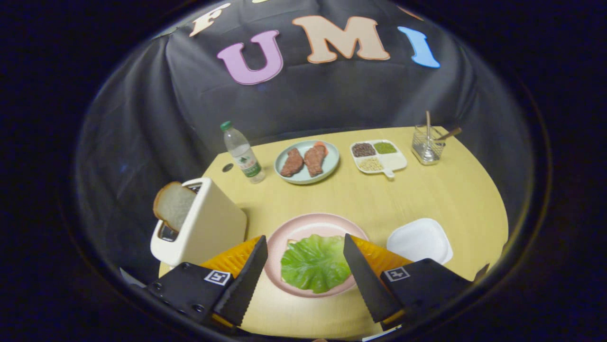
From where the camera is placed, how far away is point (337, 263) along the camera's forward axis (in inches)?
9.54

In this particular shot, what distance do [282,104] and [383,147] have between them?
49.9 cm

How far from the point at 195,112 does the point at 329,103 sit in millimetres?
705

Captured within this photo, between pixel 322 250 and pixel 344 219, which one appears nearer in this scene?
pixel 322 250

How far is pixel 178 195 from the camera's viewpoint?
22.0cm

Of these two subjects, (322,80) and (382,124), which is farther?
(382,124)

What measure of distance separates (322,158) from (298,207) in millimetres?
204

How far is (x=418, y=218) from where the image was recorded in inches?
11.27

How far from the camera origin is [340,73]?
0.519 metres

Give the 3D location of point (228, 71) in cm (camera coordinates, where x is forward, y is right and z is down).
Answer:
(50.8, -38.1, -58.2)

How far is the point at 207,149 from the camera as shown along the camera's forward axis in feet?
2.554

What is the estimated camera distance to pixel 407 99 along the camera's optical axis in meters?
0.545

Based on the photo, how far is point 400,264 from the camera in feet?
0.248

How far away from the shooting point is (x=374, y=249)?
0.104 m

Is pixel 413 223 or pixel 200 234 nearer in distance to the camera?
pixel 200 234

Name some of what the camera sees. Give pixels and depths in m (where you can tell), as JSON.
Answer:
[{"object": "water bottle", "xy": [243, 154]}, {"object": "pink plate", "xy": [317, 224], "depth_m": 0.327}, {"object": "cream toaster", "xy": [204, 223], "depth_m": 0.216}, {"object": "white tray", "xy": [419, 240], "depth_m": 0.239}, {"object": "round wooden table", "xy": [441, 194]}]

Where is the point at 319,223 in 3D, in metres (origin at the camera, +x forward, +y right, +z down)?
(0.326, 0.028, 0.117)

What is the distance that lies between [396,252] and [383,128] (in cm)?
60.7
